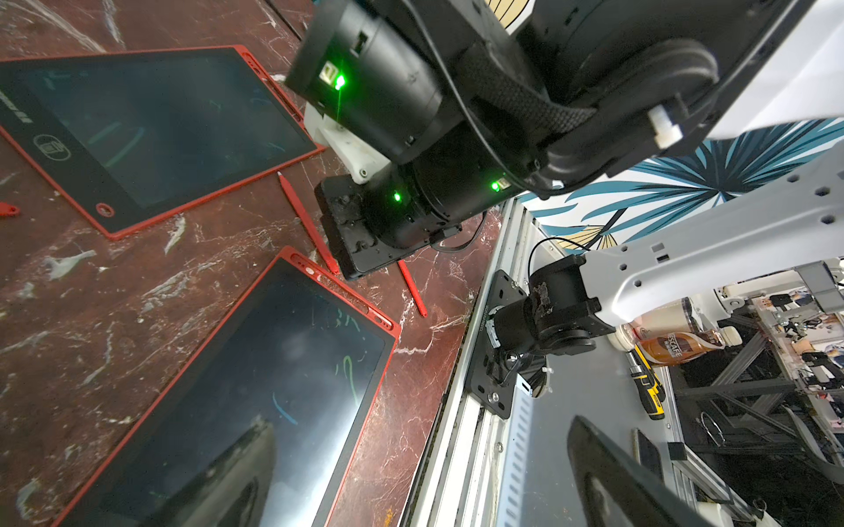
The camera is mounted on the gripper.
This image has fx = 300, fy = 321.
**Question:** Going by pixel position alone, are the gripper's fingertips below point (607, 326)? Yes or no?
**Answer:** yes

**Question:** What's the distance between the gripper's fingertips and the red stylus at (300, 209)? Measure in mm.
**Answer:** 271 millimeters

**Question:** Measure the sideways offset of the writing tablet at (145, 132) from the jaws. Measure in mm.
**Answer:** left by 233 millimeters

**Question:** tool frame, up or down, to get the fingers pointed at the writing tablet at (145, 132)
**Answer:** up

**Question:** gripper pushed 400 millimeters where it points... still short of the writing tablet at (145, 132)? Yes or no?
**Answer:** no

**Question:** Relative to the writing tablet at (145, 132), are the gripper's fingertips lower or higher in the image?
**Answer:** lower

